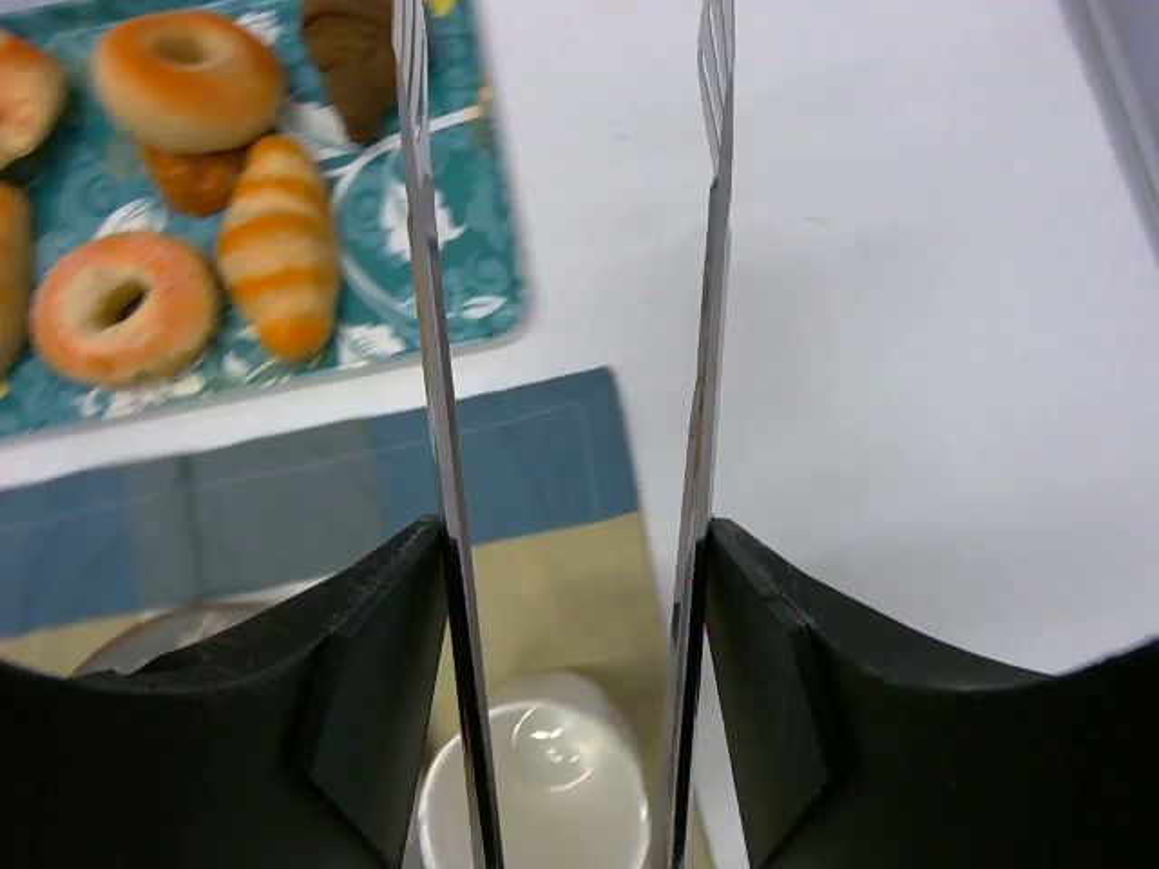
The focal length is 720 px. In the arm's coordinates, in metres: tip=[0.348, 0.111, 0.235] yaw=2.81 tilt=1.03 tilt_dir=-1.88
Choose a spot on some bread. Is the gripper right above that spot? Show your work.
Bread: pixel (276, 245)
Where the gripper would land: (597, 547)
Error right in the picture ≈ -0.166 m
Error up in the picture ≈ 0.156 m
Picture right, in the arm's axes = (cos(yaw), sin(yaw)) = (cos(2.81), sin(2.81)) = (-0.946, 0.326)
Picture up, in the arm's axes = (-sin(yaw), cos(yaw)) = (-0.326, -0.946)
Move = error right × picture right + error up × picture up = -0.166 × (-0.946, 0.326) + 0.156 × (-0.326, -0.946) = (0.106, -0.202) m
Goal = tip + move = (0.348, 0.111) + (0.106, -0.202) = (0.454, -0.091) m
Length of the move = √(0.106² + (-0.202)²) = 0.228 m
Lined up (within 0.02 m)? 0.228 ≥ 0.02, so no
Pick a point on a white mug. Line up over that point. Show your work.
White mug: pixel (569, 777)
Where the gripper would land: (597, 547)
Error right in the picture ≈ -0.013 m
Error up in the picture ≈ -0.108 m
Picture right, in the arm's axes = (cos(yaw), sin(yaw)) = (cos(2.81), sin(2.81)) = (-0.946, 0.326)
Picture up, in the arm's axes = (-sin(yaw), cos(yaw)) = (-0.326, -0.946)
Move = error right × picture right + error up × picture up = -0.013 × (-0.946, 0.326) + (-0.108) × (-0.326, -0.946) = (0.048, 0.098) m
Goal = tip + move = (0.348, 0.111) + (0.048, 0.098) = (0.396, 0.209) m
Length of the move = √(0.048² + 0.098²) = 0.109 m
Lined up before moving (within 0.02 m)? 0.109 ≥ 0.02, so no
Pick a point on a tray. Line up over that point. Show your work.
Tray: pixel (86, 181)
Where the gripper would land: (597, 547)
Error right in the picture ≈ -0.302 m
Error up in the picture ≈ 0.216 m
Picture right, in the arm's axes = (cos(yaw), sin(yaw)) = (cos(2.81), sin(2.81)) = (-0.946, 0.326)
Picture up, in the arm's axes = (-sin(yaw), cos(yaw)) = (-0.326, -0.946)
Move = error right × picture right + error up × picture up = -0.302 × (-0.946, 0.326) + 0.216 × (-0.326, -0.946) = (0.215, -0.303) m
Goal = tip + move = (0.348, 0.111) + (0.215, -0.303) = (0.563, -0.192) m
Length of the move = √(0.215² + (-0.303)²) = 0.372 m
Lined up before moving (within 0.02 m)? 0.372 ≥ 0.02, so no
